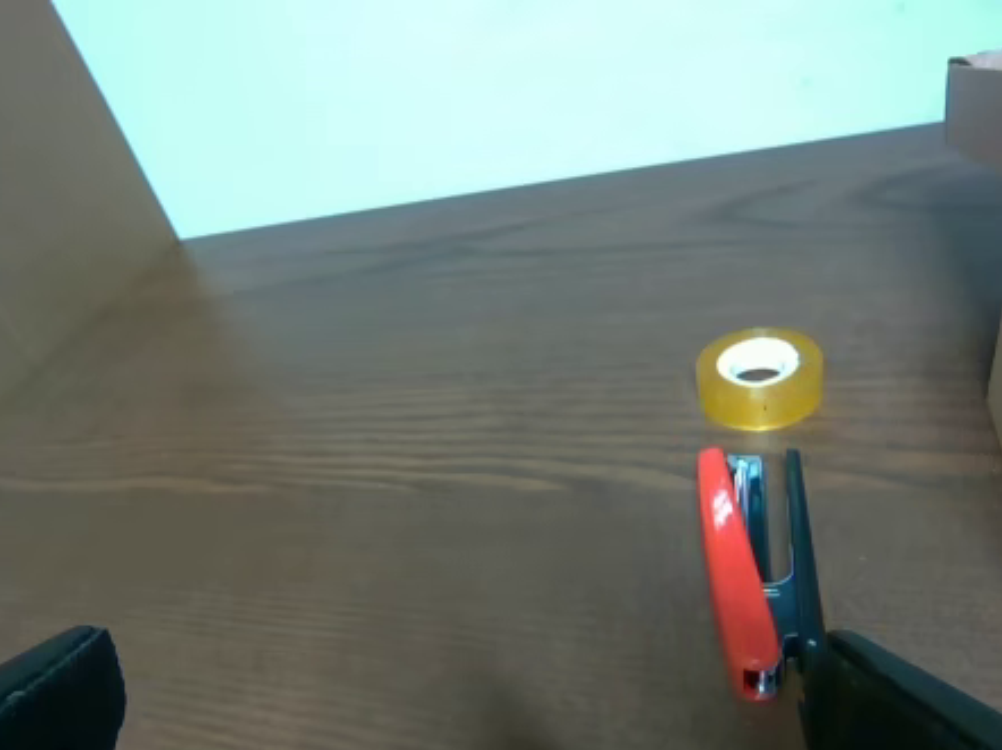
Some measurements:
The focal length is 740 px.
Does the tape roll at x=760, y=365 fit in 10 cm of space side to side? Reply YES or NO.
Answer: YES
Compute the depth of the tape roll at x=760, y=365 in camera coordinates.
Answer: 342 mm, roughly.
